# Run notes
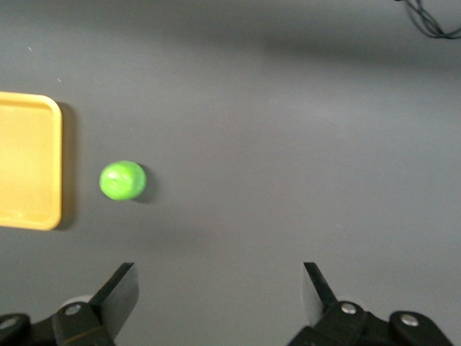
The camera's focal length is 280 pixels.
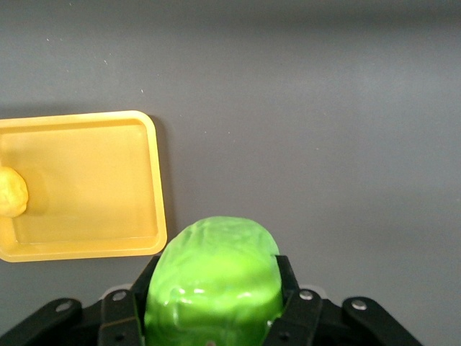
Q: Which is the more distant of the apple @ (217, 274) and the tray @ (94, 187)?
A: The tray, I'd say.
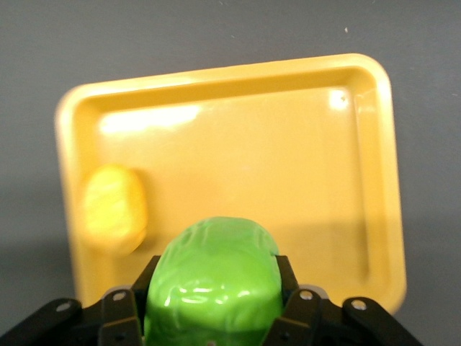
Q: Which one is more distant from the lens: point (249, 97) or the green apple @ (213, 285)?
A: Looks like point (249, 97).
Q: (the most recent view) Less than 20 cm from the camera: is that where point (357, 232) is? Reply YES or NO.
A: NO
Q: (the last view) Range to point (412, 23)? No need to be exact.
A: Close to 30 cm.
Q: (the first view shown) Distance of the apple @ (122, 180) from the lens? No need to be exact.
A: That's 50 cm.
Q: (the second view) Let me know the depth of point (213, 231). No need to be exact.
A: Close to 15 cm.
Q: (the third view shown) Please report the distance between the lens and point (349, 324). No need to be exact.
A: 10 cm, roughly.
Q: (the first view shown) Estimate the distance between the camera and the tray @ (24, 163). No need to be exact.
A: Depth: 57 cm.
